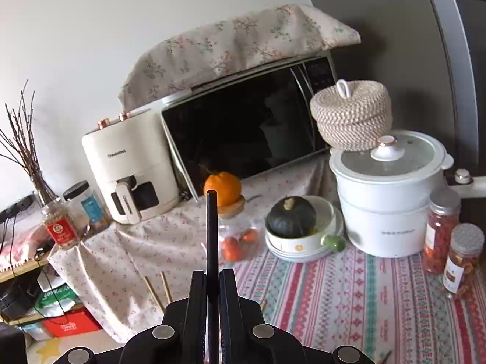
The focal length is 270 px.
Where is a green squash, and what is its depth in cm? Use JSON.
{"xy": [292, 217], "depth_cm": 52.6}
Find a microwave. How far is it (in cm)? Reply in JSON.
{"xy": [245, 125], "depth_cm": 65.3}
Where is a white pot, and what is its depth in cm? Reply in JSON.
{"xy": [386, 184], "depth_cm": 36.2}
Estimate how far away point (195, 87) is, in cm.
59.6
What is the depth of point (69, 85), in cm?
83.9
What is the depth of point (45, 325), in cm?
95.0
